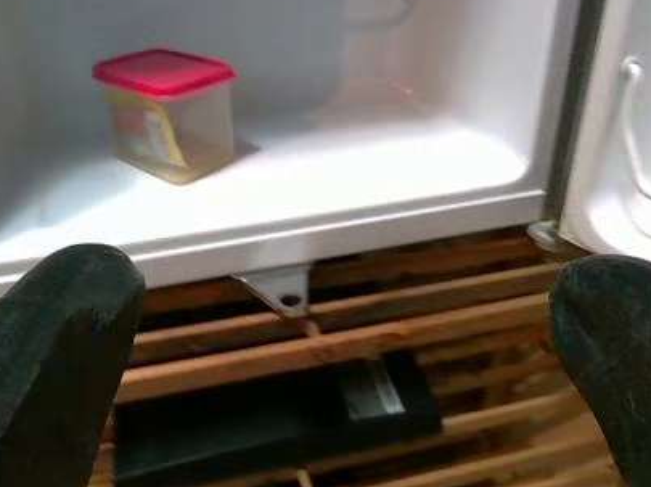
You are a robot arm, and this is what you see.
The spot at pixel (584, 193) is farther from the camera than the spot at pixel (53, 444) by 32.8cm.
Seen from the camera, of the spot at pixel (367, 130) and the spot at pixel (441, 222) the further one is the spot at pixel (367, 130).
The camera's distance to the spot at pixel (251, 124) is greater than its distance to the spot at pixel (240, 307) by 11.3cm.
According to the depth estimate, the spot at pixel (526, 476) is 53.1cm from the camera.
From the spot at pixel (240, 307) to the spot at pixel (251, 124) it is 17.8cm.
